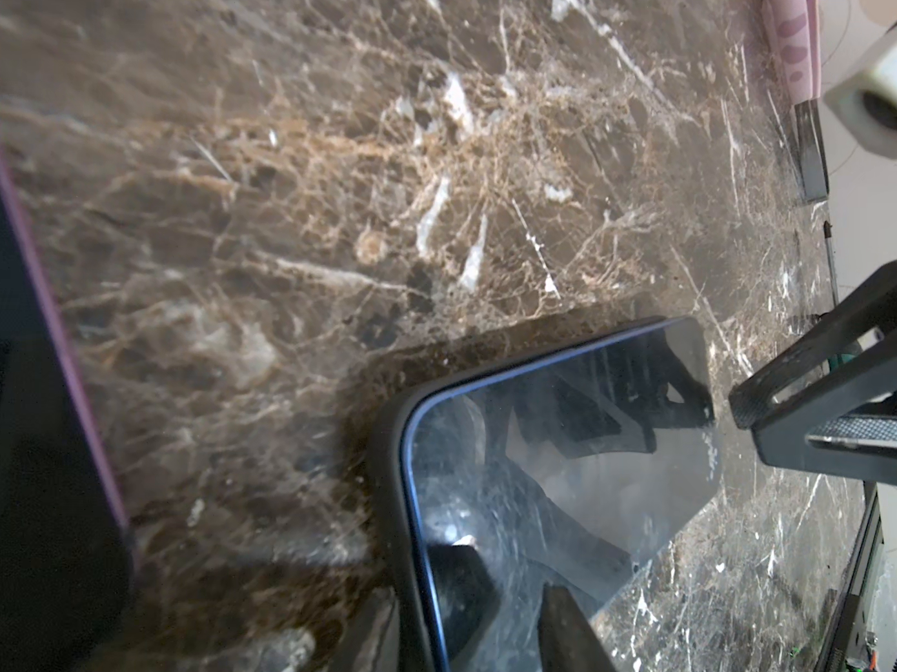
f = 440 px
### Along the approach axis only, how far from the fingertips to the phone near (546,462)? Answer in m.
0.031 meters

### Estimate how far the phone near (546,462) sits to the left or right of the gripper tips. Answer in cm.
Right: 2.1 centimeters

